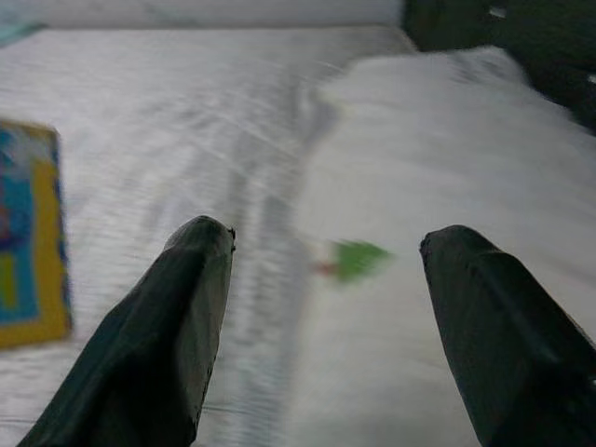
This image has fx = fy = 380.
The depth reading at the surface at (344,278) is 0.269 m.
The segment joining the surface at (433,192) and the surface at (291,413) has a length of 0.185 m.
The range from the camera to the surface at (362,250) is 0.275 m.
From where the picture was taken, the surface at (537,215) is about 0.248 m away.
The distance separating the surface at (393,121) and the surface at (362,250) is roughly 0.155 m.
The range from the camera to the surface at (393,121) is 0.366 m.
